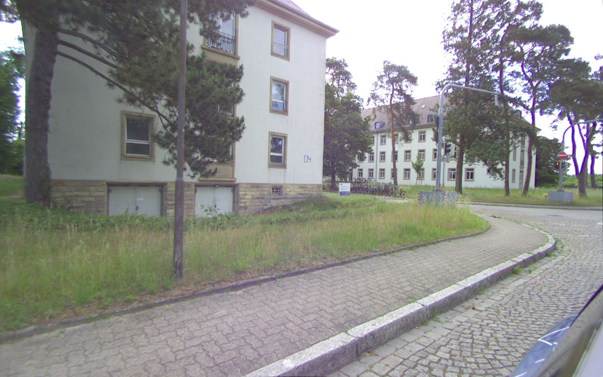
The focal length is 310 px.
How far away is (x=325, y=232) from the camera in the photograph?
22.2 ft

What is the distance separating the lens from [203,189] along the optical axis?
58.3 ft

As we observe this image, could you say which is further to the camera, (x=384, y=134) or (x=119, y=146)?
(x=384, y=134)

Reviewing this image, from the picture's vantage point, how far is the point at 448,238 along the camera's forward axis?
741 cm

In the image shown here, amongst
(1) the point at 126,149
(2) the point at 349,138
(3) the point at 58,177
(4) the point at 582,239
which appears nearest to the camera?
(4) the point at 582,239

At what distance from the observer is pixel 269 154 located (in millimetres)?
20080

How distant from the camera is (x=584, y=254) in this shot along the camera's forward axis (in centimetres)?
709

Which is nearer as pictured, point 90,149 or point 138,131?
point 90,149

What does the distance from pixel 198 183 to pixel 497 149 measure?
74.4 ft

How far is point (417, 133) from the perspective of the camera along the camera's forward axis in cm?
6018

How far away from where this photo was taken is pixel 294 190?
2154 cm

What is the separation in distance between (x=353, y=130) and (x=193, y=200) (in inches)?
925

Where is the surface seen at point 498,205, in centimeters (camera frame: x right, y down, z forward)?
(1354, 134, 2101)

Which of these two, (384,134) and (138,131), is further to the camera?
(384,134)

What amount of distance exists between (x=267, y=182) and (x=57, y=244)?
15.4m

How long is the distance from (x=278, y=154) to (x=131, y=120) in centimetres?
897

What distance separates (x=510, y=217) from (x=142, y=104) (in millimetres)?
15498

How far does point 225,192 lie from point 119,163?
229 inches

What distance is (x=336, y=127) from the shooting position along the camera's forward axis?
111 ft

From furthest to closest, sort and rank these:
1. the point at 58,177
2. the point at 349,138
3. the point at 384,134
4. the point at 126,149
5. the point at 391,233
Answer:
the point at 384,134 → the point at 349,138 → the point at 126,149 → the point at 58,177 → the point at 391,233

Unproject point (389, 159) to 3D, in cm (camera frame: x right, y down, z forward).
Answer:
(1928, -518, 6501)

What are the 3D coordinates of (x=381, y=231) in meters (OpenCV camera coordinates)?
(1.89, 1.00, 6.98)

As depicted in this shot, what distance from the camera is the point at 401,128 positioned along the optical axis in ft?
171
